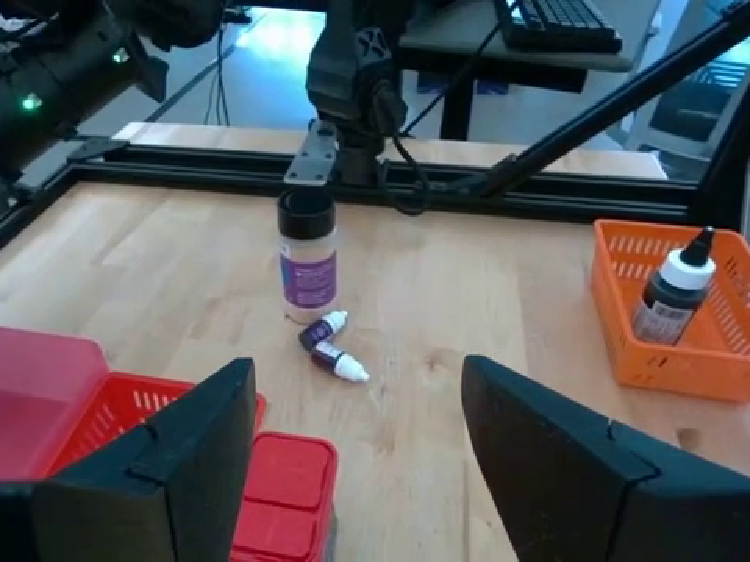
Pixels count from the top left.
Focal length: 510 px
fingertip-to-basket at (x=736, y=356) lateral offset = right by 268 mm
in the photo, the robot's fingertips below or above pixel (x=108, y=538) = above
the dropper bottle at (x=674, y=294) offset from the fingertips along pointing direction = 221 mm
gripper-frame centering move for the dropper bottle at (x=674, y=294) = right by 236 mm, then down by 66 mm
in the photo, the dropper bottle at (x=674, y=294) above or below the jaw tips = above
